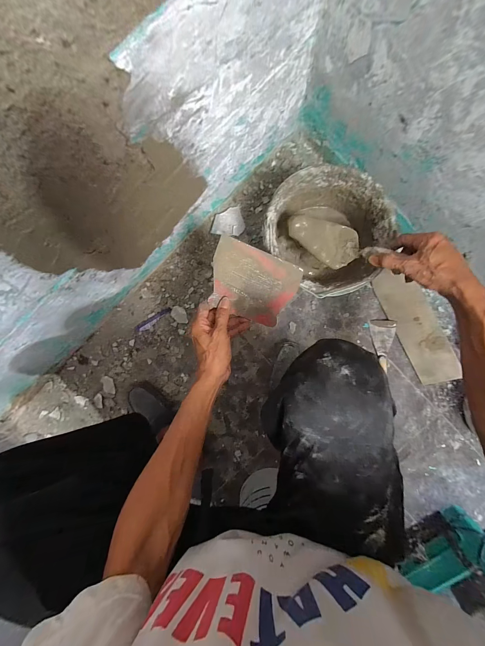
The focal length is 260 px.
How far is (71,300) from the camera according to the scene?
0.553 m

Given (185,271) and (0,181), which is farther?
(185,271)

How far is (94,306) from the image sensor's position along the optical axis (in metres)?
0.653

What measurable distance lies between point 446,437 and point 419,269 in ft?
1.845

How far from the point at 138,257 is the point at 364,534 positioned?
25.59 inches

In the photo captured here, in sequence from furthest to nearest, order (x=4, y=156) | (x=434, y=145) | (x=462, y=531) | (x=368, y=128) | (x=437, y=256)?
(x=462, y=531)
(x=368, y=128)
(x=434, y=145)
(x=437, y=256)
(x=4, y=156)

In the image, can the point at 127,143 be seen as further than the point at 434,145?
No

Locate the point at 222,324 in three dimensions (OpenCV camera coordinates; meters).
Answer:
(-0.035, 0.002, 0.455)

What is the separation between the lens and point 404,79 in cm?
43.4

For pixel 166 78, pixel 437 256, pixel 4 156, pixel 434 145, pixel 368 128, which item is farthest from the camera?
pixel 368 128

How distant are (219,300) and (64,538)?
50.3 cm

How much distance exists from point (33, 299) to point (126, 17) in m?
0.419

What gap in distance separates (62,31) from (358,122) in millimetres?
553

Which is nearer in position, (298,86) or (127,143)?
(127,143)

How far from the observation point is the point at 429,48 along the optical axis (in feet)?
1.249

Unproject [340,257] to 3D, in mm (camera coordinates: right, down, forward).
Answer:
(205, -136, 542)

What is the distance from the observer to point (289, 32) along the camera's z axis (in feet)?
1.429

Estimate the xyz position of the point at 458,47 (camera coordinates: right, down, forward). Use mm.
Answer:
(297, -379, 356)

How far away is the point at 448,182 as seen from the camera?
503 mm

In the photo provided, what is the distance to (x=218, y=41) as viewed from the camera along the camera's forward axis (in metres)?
0.346

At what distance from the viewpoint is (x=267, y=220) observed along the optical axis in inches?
21.87

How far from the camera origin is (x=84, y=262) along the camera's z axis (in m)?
0.490

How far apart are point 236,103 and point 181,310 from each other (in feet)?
1.574
